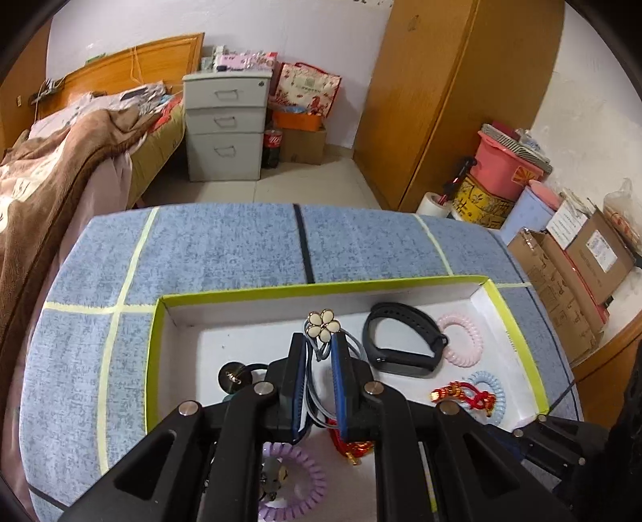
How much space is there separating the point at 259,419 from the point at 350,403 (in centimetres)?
3.0

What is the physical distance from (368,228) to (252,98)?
0.989m

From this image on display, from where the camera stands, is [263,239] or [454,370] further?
[263,239]

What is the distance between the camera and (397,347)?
171 mm

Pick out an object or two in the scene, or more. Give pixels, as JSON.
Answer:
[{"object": "grey flower hair tie", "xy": [323, 323]}]

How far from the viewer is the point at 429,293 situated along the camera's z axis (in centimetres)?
19.2

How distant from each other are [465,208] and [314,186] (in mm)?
775

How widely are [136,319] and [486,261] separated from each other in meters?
0.382

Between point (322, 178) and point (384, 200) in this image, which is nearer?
point (384, 200)

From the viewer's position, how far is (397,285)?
0.175 m

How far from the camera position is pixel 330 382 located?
5.78 inches

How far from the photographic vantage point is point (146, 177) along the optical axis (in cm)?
66.0

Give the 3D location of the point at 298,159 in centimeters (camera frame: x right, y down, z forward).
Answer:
(-11.4, -71.0, 138.2)

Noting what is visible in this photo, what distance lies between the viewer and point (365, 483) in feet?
0.348

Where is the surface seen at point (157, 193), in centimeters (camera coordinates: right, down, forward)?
(-80.8, -41.9, 101.0)

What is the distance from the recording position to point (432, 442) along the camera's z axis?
0.060m

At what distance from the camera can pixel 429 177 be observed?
0.909 metres

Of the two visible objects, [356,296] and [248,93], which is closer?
[356,296]
